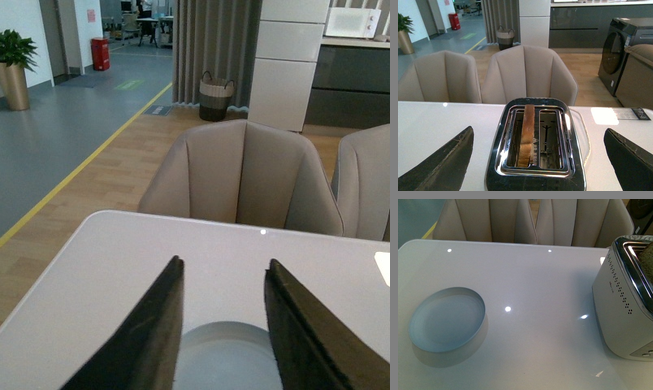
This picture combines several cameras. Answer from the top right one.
**Question:** You're looking through the wrist camera. How would you move to aim straight at the bread at (526, 133)? Measure in meters. Leave out the unit. Count right and up as positive.
**Answer:** -0.007, -0.108

**Question:** Moving forward 0.3 metres along where it's aimed, does the hand stay short of the silver toaster at (535, 143)?
**Answer:** no

**Question:** Would the gripper still be short of the bread at (526, 133) after advancing 0.06 metres in the direction it points?
**Answer:** yes

